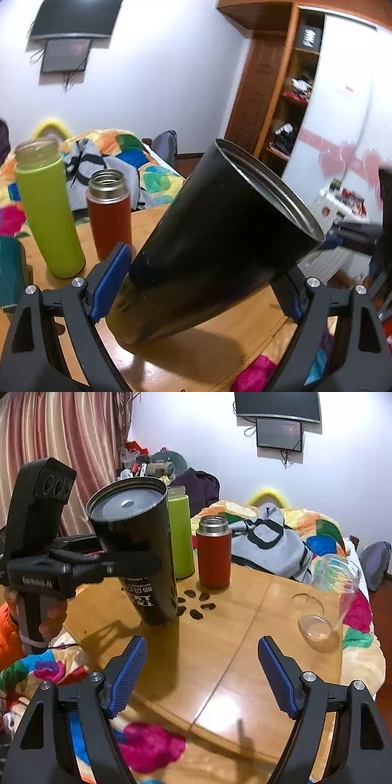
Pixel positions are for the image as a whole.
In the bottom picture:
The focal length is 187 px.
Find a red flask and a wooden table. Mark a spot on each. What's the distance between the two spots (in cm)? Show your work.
Red flask: at (214, 550), depth ≈ 30.1 cm
Wooden table: at (235, 648), depth ≈ 24.7 cm
Gap in the image plane ≈ 14.8 cm
Depth gap = 30.1 − 24.7 = 5.4 cm
Distance = √(gap in the image plane² + depth gap²) = √(14.8² + 5.4²) = 15.8 cm
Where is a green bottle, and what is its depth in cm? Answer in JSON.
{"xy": [180, 531], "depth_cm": 32.5}
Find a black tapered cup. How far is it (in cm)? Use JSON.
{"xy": [137, 549], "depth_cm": 13.3}
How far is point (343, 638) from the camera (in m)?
0.366
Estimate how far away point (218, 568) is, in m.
0.323
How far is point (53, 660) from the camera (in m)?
0.372
